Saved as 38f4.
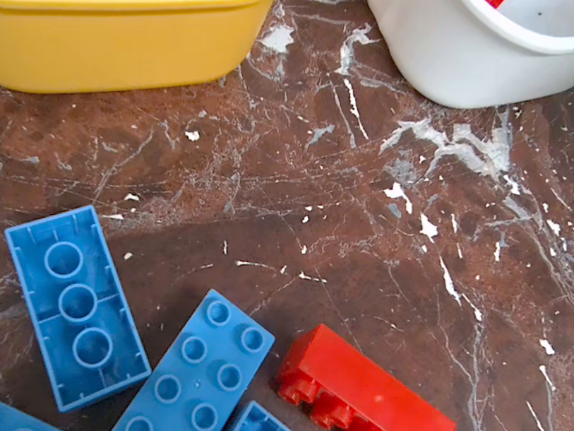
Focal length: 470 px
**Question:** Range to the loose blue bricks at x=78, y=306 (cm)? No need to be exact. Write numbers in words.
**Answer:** seventeen centimetres

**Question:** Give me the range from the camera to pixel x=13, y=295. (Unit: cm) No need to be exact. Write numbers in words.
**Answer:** eighteen centimetres

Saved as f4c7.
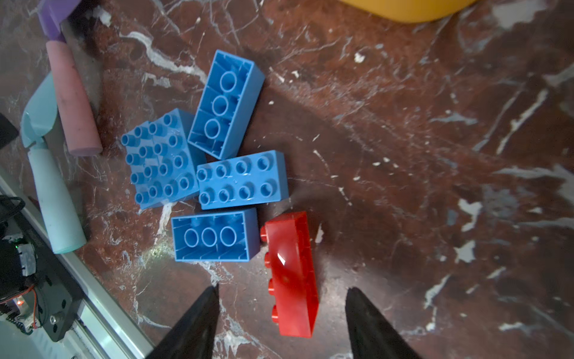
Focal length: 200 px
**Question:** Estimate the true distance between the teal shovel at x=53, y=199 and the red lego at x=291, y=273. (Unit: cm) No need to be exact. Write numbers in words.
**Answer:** twenty-six centimetres

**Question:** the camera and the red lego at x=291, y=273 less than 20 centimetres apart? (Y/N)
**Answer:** Y

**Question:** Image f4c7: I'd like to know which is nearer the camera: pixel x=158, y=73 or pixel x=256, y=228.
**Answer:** pixel x=256, y=228

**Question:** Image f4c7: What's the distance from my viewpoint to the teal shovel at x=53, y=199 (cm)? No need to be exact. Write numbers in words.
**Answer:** twenty-one centimetres

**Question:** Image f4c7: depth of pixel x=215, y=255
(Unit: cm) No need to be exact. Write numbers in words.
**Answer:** fifteen centimetres

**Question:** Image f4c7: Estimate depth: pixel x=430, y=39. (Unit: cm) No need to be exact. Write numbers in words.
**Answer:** twelve centimetres

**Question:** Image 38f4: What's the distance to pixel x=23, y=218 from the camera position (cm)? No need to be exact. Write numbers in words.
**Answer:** nineteen centimetres

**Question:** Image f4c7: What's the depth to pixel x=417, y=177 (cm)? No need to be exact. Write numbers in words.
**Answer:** twelve centimetres

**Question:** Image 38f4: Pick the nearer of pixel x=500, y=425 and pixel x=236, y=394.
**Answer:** pixel x=236, y=394

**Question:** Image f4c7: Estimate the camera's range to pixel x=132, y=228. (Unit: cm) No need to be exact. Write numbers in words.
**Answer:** twenty centimetres

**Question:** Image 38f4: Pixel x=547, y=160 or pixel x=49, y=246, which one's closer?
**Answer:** pixel x=49, y=246

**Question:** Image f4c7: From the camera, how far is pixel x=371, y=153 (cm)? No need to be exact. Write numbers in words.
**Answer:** thirteen centimetres

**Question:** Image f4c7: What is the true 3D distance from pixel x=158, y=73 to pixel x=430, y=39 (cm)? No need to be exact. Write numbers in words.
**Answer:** twenty-one centimetres

